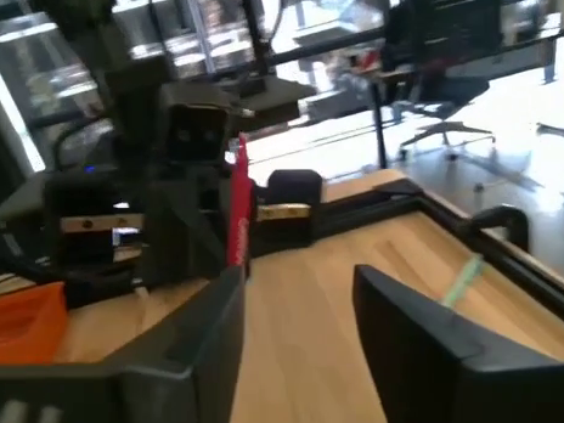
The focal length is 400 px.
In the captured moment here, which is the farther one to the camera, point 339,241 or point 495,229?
point 339,241

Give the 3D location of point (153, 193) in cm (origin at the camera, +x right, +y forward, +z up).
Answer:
(-8.2, 24.9, 1.1)

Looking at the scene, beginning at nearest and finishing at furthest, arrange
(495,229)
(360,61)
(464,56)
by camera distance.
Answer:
1. (495,229)
2. (464,56)
3. (360,61)

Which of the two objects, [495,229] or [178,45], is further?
[178,45]

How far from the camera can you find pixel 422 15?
2.00 metres

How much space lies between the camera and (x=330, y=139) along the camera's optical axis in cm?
358.5

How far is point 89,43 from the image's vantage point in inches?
15.27

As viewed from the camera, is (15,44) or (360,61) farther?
(15,44)

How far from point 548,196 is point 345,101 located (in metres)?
1.85

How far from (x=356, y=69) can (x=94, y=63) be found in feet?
7.42

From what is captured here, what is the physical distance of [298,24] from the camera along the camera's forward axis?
3301 millimetres

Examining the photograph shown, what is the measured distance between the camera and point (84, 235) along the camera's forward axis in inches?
9.22

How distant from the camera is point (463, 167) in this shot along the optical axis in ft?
8.97

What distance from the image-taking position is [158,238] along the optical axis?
0.26 metres

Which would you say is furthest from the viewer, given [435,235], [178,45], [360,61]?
[178,45]

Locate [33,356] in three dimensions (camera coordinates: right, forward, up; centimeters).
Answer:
(-28.0, 42.7, -16.4)

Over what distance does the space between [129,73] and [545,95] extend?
3.89 meters

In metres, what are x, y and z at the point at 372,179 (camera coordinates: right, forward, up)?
(0.157, 0.694, 0.056)

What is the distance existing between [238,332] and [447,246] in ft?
1.51

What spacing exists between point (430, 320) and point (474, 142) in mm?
3401

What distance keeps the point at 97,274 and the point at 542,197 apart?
2.33 metres

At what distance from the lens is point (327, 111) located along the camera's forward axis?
11.734 ft

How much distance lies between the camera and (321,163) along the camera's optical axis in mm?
3240
